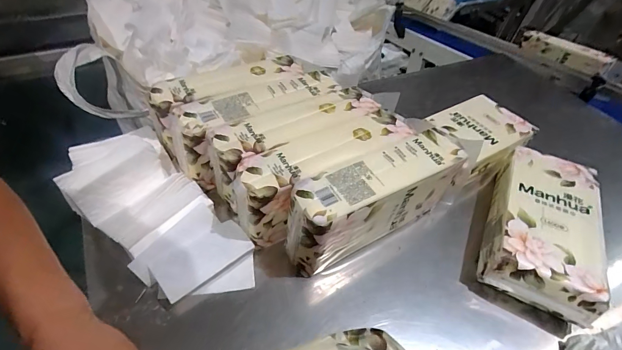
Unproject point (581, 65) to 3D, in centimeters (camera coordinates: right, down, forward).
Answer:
(90.7, -36.7, 114.6)

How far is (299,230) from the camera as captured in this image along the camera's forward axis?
50.0 centimetres

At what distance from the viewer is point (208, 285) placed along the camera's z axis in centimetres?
53.9

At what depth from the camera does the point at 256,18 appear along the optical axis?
937mm

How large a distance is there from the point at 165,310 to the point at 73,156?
1.052 feet

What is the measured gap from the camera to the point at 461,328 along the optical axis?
1.768 ft

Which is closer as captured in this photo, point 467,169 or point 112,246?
point 112,246

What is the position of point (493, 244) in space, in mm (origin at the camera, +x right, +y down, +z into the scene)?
(308, 118, 566)

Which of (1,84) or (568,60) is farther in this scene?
(1,84)

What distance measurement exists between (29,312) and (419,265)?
0.576 m

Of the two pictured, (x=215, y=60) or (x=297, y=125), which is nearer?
(x=297, y=125)

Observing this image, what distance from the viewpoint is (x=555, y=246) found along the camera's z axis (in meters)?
0.538

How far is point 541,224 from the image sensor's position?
1.876ft

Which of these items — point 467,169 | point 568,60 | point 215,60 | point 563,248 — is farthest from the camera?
point 568,60

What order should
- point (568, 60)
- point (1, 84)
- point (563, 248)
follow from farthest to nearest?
point (1, 84), point (568, 60), point (563, 248)

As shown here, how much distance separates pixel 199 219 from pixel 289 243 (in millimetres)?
166

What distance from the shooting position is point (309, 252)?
1.707 ft

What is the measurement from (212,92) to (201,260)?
0.324 meters

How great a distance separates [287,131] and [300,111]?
0.061 metres

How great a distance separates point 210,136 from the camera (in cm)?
55.2

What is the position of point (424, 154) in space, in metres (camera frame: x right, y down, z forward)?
(0.194, -0.035, 0.572)

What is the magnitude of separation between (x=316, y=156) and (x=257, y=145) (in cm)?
10.0

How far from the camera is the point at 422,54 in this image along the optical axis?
1.678 m
